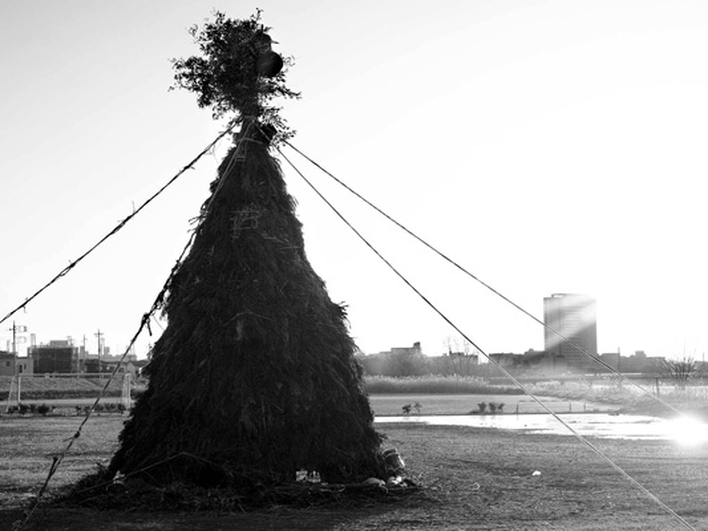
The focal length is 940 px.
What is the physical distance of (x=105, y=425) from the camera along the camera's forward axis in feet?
119

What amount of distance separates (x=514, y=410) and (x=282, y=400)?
3778cm

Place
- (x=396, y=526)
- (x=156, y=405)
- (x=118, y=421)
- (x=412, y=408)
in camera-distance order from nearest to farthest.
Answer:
(x=396, y=526) → (x=156, y=405) → (x=118, y=421) → (x=412, y=408)

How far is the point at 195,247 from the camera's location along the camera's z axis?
596 inches

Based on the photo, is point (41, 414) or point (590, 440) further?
point (41, 414)

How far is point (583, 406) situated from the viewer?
164ft

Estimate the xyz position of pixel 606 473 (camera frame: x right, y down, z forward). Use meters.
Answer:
(4.87, 4.01, 18.14)

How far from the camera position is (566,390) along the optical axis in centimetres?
7069

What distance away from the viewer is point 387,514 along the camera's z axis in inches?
515

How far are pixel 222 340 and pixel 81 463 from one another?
8376 mm

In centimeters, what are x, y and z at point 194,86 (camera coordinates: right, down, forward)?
(-271, -304, 1611)

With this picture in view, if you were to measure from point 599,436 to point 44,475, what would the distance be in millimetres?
17990

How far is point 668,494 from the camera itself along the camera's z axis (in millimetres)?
15007

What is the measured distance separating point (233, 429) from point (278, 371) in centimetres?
108

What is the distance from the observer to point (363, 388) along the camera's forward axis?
15.2m

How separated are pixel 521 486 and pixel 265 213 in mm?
6451

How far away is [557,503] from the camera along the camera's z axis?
14.2m

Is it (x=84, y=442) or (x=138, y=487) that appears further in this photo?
(x=84, y=442)

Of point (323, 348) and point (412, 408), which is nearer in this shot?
point (323, 348)

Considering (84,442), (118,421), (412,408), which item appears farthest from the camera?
(412,408)

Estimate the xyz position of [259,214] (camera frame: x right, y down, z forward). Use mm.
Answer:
(-1488, -807, 14924)

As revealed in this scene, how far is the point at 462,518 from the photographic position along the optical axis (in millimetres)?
12845

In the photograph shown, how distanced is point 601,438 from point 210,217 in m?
17.6
